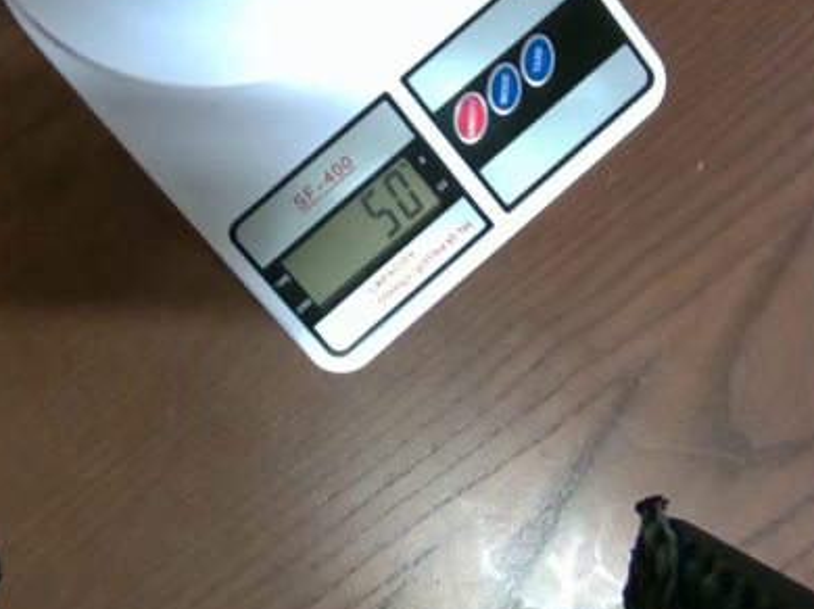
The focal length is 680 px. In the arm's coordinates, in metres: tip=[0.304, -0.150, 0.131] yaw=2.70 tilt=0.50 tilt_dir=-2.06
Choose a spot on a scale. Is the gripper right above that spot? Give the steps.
Scale: pixel (364, 92)
Where the gripper would land: (304, 430)
Offset right in the image ≈ 0.018 m
Offset up in the image ≈ 0.108 m
Image right, in the arm's axes = (cos(yaw), sin(yaw)) = (cos(2.70), sin(2.70)) = (-0.904, 0.427)
Image up, in the arm's axes = (-sin(yaw), cos(yaw)) = (-0.427, -0.904)
Move = offset right * image right + offset up * image up = 0.018 * (-0.904, 0.427) + 0.108 * (-0.427, -0.904) = (-0.062, -0.090) m
Goal = tip + move = (0.304, -0.150) + (-0.062, -0.090) = (0.242, -0.240) m
Distance to move = sqrt((-0.062)^2 + (-0.090)^2) = 0.109 m
Lined up (within 0.02 m)? 0.109 >= 0.02, so no
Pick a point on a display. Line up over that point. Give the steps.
Display: pixel (391, 207)
Where the gripper would land: (304, 430)
Offset right in the image ≈ 0.028 m
Offset up in the image ≈ 0.073 m
Image right, in the arm's axes = (cos(yaw), sin(yaw)) = (cos(2.70), sin(2.70)) = (-0.904, 0.427)
Image up, in the arm's axes = (-sin(yaw), cos(yaw)) = (-0.427, -0.904)
Move = offset right * image right + offset up * image up = 0.028 * (-0.904, 0.427) + 0.073 * (-0.427, -0.904) = (-0.056, -0.054) m
Goal = tip + move = (0.304, -0.150) + (-0.056, -0.054) = (0.248, -0.204) m
Distance to move = sqrt((-0.056)^2 + (-0.054)^2) = 0.078 m
Lined up before the move (within 0.02 m)? 0.078 >= 0.02, so no
